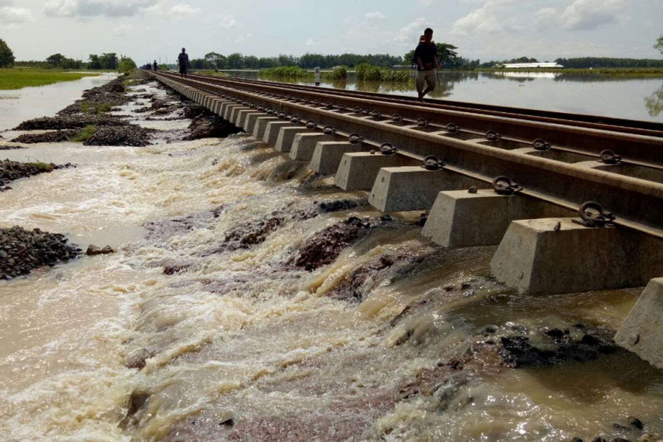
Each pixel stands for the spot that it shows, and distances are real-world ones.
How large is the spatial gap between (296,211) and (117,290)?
7.88 feet

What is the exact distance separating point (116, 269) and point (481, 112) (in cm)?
685

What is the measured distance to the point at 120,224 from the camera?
9.52 meters

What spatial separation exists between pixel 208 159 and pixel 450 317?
1079cm

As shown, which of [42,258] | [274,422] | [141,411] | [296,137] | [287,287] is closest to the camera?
[274,422]

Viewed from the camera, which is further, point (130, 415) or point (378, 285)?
point (378, 285)

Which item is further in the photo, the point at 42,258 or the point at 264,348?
the point at 42,258

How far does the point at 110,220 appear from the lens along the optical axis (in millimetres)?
9742

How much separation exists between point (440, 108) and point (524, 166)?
21.5 feet

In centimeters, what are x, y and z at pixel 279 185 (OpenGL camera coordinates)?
(-89, 60, -948)

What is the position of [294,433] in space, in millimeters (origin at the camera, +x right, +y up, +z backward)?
(-216, -1229, -3236)

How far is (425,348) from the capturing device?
3.66m

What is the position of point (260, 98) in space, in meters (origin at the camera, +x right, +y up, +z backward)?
(-2.07, 3.59, -16.31)

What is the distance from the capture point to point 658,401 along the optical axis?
2719 millimetres

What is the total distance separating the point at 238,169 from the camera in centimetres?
1148

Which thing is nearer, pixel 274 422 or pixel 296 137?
pixel 274 422

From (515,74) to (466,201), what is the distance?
62.1 metres

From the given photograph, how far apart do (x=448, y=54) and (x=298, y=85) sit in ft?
193

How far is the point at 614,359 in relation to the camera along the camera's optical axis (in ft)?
10.2

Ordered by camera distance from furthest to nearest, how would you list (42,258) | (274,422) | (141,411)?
(42,258) → (141,411) → (274,422)

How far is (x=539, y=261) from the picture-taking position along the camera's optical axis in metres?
3.77

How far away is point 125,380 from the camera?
14.9 feet

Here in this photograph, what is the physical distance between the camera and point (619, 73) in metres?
57.7
